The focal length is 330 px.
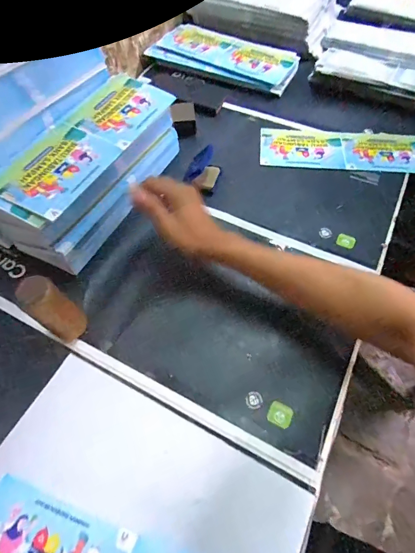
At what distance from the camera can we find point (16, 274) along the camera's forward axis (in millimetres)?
500

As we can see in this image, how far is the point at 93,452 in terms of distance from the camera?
1.188 ft

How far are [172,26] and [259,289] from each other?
2.579 ft

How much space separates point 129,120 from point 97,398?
416 mm

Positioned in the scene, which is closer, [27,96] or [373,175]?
[27,96]

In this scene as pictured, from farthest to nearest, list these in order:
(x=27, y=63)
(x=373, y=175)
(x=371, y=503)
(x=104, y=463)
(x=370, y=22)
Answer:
(x=371, y=503)
(x=370, y=22)
(x=373, y=175)
(x=27, y=63)
(x=104, y=463)

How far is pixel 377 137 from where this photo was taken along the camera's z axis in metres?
0.658

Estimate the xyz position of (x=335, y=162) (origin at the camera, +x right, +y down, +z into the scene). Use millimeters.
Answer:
(239, -212, 622)

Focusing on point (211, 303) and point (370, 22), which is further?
point (370, 22)

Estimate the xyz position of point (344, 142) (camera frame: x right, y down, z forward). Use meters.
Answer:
(0.269, -0.263, 0.653)

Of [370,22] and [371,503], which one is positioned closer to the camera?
[370,22]

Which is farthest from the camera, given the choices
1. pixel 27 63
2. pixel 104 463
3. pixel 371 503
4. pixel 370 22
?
pixel 371 503

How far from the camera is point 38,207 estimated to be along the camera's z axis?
1.389 feet

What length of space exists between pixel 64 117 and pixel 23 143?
7.9 cm

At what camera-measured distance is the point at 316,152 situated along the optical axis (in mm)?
636

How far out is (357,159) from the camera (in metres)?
0.623

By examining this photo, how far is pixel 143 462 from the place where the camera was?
0.371 metres

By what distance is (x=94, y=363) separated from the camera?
1.371 ft

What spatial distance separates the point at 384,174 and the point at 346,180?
0.064 meters

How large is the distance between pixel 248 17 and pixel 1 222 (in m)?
0.760

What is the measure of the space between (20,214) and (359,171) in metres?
0.561

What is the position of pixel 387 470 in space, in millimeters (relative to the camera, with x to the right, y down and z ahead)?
(585, 631, 1082)

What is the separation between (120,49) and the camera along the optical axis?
0.741m
